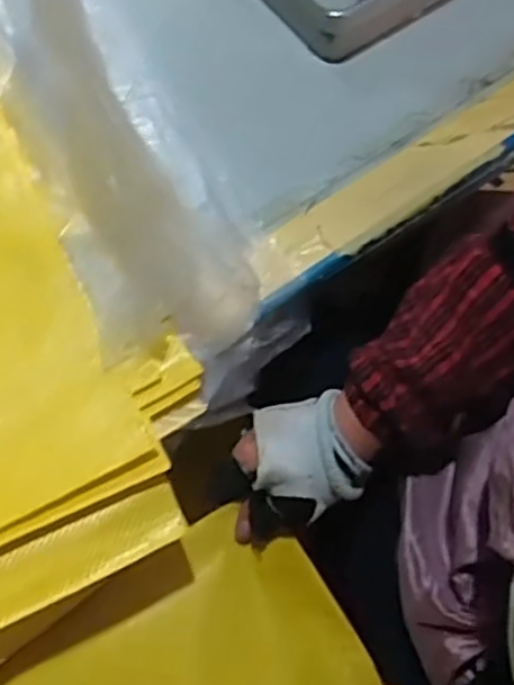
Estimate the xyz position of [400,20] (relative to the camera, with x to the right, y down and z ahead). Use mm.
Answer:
(130, -291, 637)

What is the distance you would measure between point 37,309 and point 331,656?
12.52 inches

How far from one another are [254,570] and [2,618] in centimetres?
17.2

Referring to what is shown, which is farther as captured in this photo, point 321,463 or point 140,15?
point 140,15

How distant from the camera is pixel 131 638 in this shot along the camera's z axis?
51.0 cm

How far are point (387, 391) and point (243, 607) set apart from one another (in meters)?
0.193

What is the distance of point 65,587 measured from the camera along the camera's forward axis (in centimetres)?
44.5

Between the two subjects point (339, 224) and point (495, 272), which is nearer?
point (495, 272)

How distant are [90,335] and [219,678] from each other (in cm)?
25.0

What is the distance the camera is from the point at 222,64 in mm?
649

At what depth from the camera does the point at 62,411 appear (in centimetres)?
48.0

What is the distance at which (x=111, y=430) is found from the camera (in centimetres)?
46.5

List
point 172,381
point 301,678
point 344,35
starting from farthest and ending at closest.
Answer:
point 344,35, point 301,678, point 172,381

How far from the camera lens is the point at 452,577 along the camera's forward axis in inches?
17.54

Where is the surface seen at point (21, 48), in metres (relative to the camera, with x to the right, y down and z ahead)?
(-0.183, -0.229, 0.562)

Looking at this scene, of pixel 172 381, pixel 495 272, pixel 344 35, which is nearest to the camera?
pixel 495 272

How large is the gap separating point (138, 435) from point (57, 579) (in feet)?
0.303

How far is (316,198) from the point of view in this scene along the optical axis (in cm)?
56.0

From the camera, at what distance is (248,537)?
52.9cm

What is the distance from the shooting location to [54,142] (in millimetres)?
524

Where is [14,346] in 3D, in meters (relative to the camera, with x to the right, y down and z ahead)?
(-0.164, 0.002, 0.507)

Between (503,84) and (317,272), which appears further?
(503,84)

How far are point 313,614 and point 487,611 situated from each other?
0.468ft
